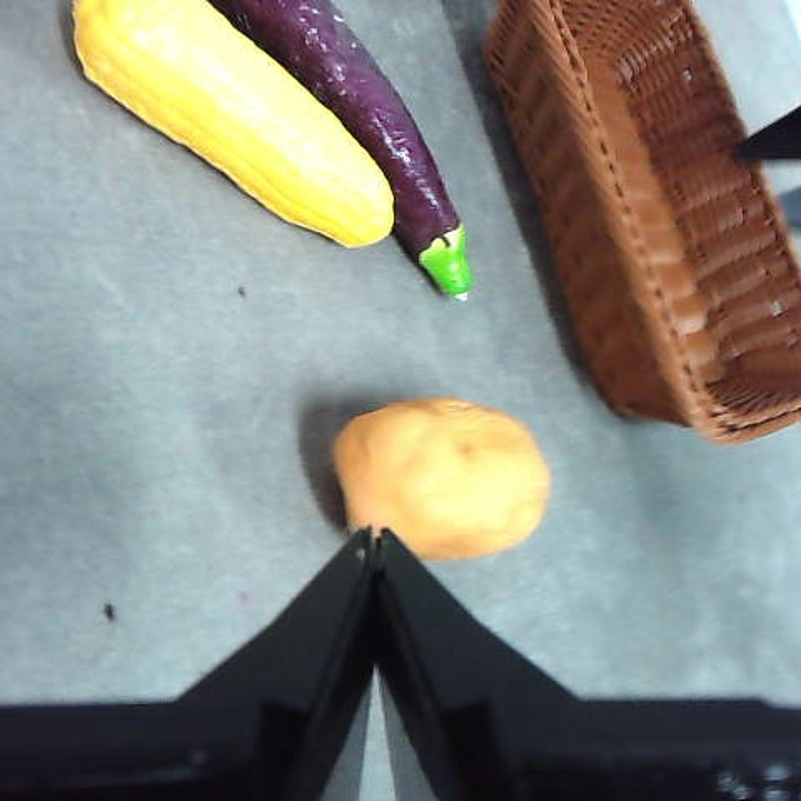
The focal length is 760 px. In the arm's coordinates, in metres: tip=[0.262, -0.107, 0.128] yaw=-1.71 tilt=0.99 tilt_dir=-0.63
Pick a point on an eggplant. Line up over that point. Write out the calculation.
Eggplant: at (357, 114)
Where the gripper would land: (135, 647)
Offset right in the image: about 0.050 m
Offset up in the image: about 0.208 m
Image right, in the arm's axes = (cos(yaw), sin(yaw)) = (cos(-1.71), sin(-1.71)) = (-0.139, -0.990)
Image up, in the arm's axes = (-sin(yaw), cos(yaw)) = (0.990, -0.139)
Move = offset right * image right + offset up * image up = 0.050 * (-0.139, -0.990) + 0.208 * (0.990, -0.139) = (0.199, -0.078) m
New position = tip + move = (0.262, -0.107) + (0.199, -0.078) = (0.461, -0.185) m
Length of the move = sqrt(0.199^2 + (-0.078)^2) = 0.214 m
Lined up before moving (within 0.02 m)? 0.214 >= 0.02, so no
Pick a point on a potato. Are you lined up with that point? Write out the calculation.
Potato: at (443, 478)
Where the gripper would land: (135, 647)
Offset right in the image: about 0.076 m
Offset up in the image: about 0.052 m
Image right, in the arm's axes = (cos(yaw), sin(yaw)) = (cos(-1.71), sin(-1.71)) = (-0.139, -0.990)
Image up, in the arm's axes = (-sin(yaw), cos(yaw)) = (0.990, -0.139)
Move = offset right * image right + offset up * image up = 0.076 * (-0.139, -0.990) + 0.052 * (0.990, -0.139) = (0.041, -0.082) m
New position = tip + move = (0.262, -0.107) + (0.041, -0.082) = (0.303, -0.189) m
Length of the move = sqrt(0.041^2 + (-0.082)^2) = 0.092 m
Lined up (within 0.02 m)? 0.092 >= 0.02, so no
